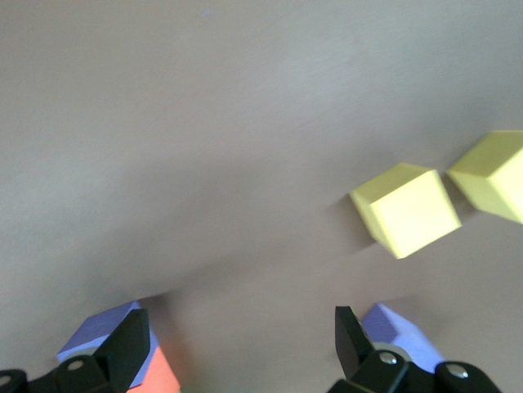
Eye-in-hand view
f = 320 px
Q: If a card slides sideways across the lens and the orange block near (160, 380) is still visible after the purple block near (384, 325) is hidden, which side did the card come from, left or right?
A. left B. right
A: B. right
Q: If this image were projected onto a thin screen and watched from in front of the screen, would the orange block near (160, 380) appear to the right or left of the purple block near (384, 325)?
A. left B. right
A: A. left
